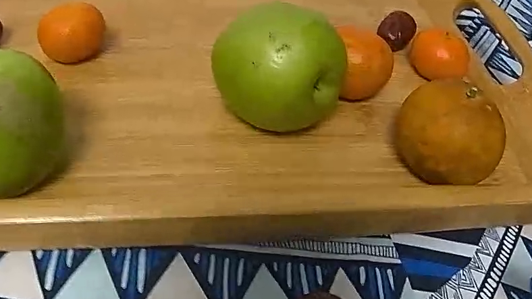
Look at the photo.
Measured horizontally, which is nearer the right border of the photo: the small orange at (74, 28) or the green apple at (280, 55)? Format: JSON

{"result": "the green apple"}

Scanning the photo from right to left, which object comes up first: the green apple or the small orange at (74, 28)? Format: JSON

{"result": "the green apple"}

